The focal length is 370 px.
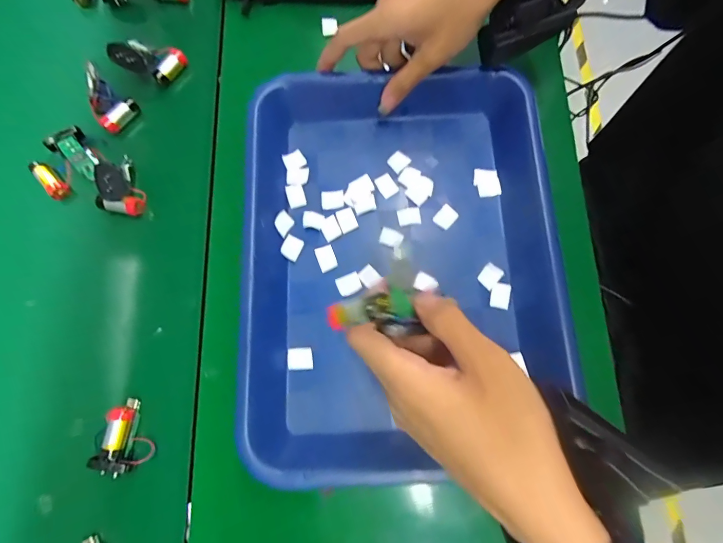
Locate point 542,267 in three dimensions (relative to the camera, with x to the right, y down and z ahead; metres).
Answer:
(0.162, -0.003, 0.328)

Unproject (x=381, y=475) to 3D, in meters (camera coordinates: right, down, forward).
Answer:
(0.014, 0.142, 0.255)

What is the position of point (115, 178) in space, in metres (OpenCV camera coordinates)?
(-0.208, -0.079, 0.312)

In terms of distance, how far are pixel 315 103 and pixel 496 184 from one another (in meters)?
0.185

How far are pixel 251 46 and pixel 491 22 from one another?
24.7cm

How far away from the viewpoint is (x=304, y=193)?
0.339 meters

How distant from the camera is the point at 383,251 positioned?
1.062 feet

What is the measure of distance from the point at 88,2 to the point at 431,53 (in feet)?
1.242

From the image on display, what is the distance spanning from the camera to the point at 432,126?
352 millimetres

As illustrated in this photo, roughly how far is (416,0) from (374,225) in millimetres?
172

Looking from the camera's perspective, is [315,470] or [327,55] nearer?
[315,470]

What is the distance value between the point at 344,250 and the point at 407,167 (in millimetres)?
98

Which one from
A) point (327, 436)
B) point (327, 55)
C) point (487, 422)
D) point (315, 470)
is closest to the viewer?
point (487, 422)

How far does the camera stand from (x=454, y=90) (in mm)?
339

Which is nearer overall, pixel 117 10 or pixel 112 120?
pixel 112 120

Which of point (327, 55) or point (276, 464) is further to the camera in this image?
point (327, 55)

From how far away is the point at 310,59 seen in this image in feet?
1.367

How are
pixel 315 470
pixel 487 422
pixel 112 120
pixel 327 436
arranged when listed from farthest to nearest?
pixel 112 120 > pixel 327 436 > pixel 315 470 > pixel 487 422

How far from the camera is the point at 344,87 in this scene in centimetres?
33.8

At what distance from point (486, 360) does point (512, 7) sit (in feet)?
0.881

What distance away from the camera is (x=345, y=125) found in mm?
356

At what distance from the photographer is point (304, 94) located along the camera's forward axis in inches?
13.37

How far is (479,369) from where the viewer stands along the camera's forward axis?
0.610 feet
